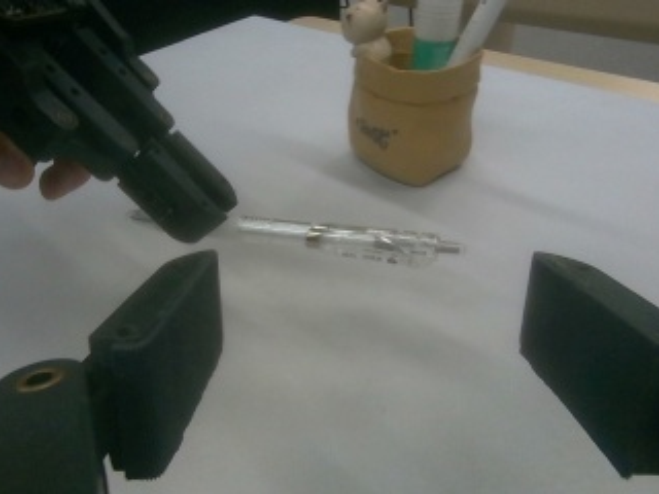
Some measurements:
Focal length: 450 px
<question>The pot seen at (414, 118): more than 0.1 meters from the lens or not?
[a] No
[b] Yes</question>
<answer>b</answer>
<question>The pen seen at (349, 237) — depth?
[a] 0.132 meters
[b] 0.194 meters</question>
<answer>b</answer>
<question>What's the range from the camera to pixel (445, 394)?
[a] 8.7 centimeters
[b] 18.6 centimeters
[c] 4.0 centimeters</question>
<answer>b</answer>
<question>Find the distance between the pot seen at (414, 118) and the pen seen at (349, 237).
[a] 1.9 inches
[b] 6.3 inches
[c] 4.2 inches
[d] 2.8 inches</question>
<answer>c</answer>
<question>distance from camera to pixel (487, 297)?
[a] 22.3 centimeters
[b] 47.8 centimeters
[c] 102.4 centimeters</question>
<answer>a</answer>
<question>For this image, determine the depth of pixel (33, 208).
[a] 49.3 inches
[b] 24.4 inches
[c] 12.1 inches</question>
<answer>c</answer>
